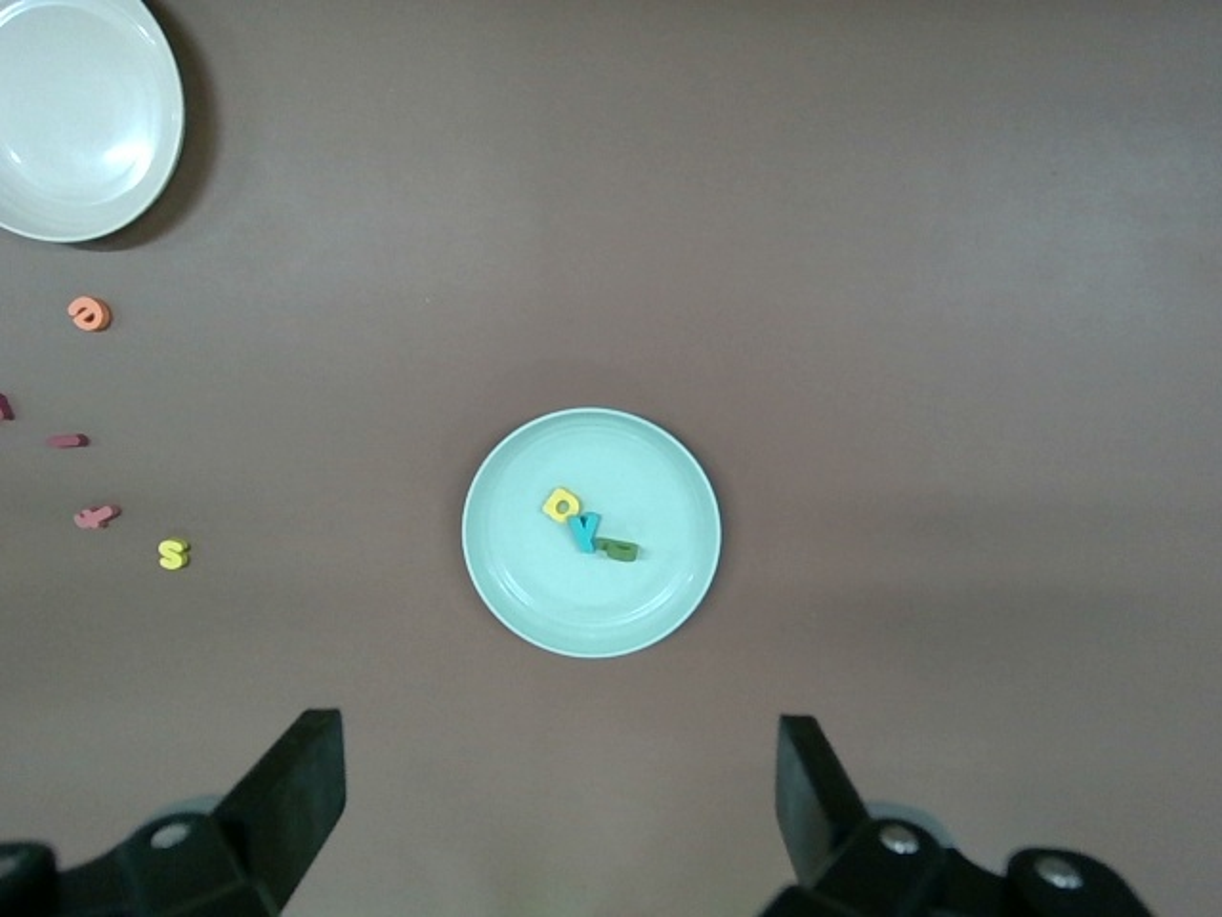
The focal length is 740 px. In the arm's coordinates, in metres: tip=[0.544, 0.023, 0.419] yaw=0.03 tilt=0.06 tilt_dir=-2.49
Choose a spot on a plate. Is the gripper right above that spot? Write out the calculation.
Plate: pixel (592, 606)
Where the gripper would land: (622, 457)
Error right in the picture ≈ -0.025 m
Error up in the picture ≈ -0.122 m
Picture right, in the arm's axes = (cos(yaw), sin(yaw)) = (cos(0.03), sin(0.03)) = (1.000, 0.030)
Picture up, in the arm's axes = (-sin(yaw), cos(yaw)) = (-0.030, 1.000)
Move = error right × picture right + error up × picture up = -0.025 × (1.000, 0.030) + (-0.122) × (-0.030, 1.000) = (-0.021, -0.123) m
Goal = tip + move = (0.544, 0.023) + (-0.021, -0.123) = (0.523, -0.100) m
Length of the move = √((-0.021)² + (-0.123)²) = 0.125 m
Lined up (within 0.02 m)? 0.125 ≥ 0.02, so no
